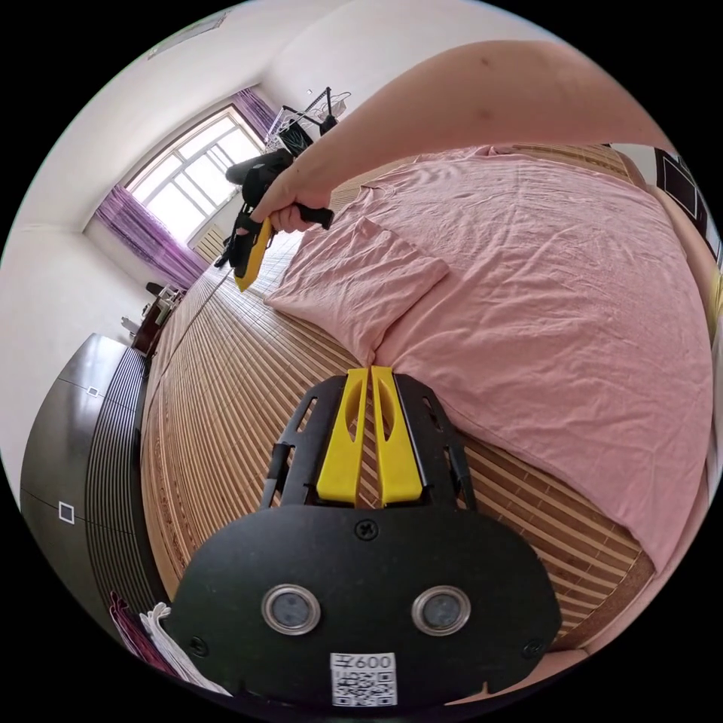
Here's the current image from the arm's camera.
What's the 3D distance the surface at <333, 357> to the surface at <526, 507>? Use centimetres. Roughly 26.5 centimetres.
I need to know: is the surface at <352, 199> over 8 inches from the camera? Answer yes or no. Yes
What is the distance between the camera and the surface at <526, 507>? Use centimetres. Looks like 12.7 centimetres.
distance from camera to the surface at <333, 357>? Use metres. Around 0.270 metres.
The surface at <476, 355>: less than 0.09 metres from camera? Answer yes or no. No
